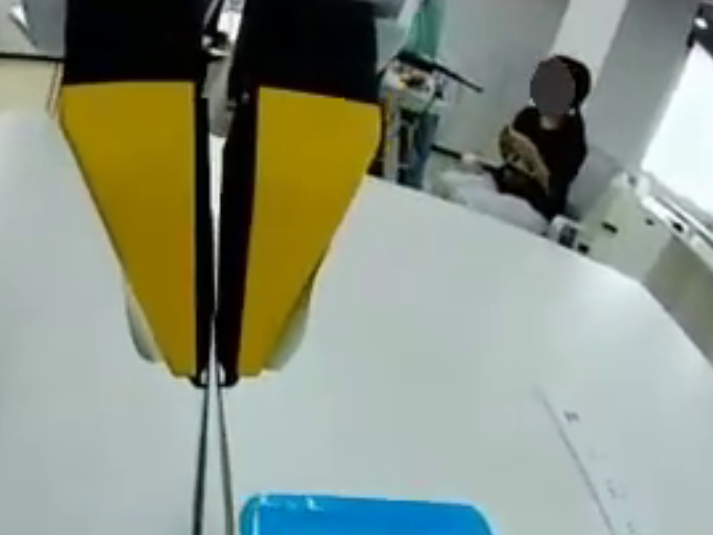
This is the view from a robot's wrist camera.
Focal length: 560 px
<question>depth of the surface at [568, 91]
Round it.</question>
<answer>About 215 centimeters.</answer>
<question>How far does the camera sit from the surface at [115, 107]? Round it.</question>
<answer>Approximately 8 centimeters.</answer>
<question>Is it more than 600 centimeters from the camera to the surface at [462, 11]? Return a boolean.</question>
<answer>false</answer>
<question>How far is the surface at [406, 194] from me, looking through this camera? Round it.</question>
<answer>I'd estimate 84 centimeters.</answer>
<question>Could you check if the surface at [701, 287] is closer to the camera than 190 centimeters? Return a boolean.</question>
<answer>false</answer>
